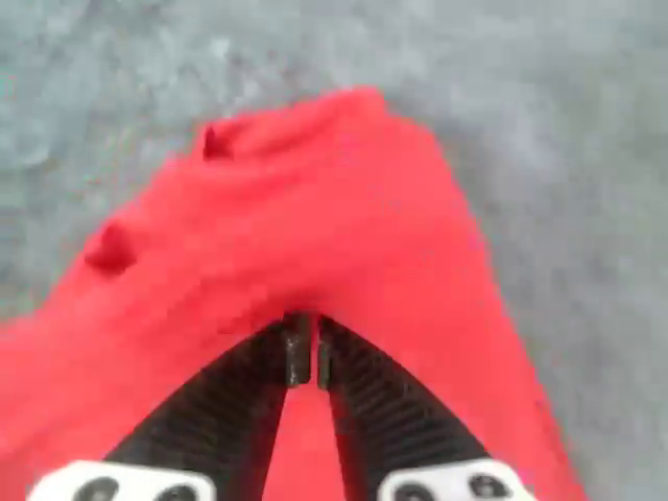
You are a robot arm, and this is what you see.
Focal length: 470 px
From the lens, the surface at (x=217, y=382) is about 101 millimetres away.
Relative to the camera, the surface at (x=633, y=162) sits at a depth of 139 millimetres.
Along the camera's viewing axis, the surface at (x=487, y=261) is 146 millimetres out.
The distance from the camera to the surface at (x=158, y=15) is 122 millimetres.
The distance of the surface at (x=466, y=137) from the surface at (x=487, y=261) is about 39 millimetres.
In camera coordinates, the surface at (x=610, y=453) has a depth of 173 millimetres.
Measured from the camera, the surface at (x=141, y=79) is 126 millimetres away.
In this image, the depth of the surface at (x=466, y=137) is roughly 135 millimetres.
